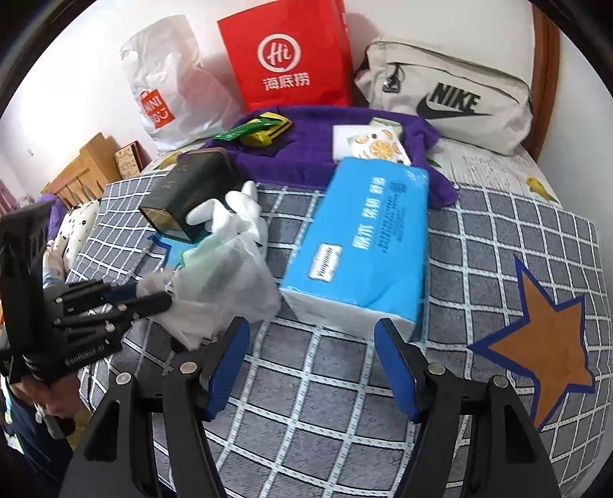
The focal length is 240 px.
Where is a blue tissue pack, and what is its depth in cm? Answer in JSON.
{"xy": [364, 245], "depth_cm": 15.1}
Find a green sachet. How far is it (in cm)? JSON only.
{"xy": [245, 130], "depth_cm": 33.4}
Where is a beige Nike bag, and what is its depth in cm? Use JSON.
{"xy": [452, 95], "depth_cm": 26.8}
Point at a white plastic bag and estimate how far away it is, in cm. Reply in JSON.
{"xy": [172, 84], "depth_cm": 30.3}
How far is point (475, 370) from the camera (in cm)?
13.2
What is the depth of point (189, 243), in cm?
26.5
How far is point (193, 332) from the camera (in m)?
0.180
